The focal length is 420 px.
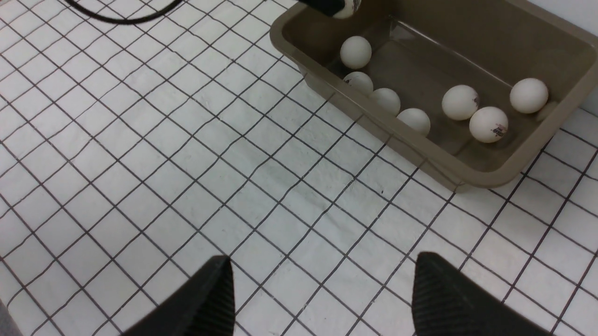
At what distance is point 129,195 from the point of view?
487 mm

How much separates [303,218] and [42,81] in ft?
1.34

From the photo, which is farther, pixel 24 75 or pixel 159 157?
pixel 24 75

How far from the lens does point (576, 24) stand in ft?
1.47

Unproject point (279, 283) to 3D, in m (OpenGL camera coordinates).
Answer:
(-0.030, -0.110, -0.431)

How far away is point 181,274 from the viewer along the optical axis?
441 mm

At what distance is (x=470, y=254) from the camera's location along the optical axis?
0.43 m

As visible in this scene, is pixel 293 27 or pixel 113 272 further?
pixel 293 27

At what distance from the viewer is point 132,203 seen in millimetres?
482

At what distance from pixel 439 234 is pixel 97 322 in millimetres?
358

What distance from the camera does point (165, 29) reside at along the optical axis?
1.995 feet

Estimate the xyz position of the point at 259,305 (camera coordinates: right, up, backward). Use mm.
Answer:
(-48, -130, -422)

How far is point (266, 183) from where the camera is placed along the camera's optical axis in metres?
0.48

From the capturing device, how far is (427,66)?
1.808 feet

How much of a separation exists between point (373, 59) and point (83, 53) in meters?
0.40

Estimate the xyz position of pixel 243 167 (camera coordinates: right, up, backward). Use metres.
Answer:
(-0.076, 0.010, -0.496)

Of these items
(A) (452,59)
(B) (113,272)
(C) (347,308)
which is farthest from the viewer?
(A) (452,59)

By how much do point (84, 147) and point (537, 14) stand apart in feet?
1.78

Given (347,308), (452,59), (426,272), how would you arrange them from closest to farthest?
(426,272) → (347,308) → (452,59)

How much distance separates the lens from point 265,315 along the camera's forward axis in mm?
417

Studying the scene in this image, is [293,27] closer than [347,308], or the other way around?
[347,308]

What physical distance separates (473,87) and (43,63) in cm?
57.8

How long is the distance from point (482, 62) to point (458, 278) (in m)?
0.51
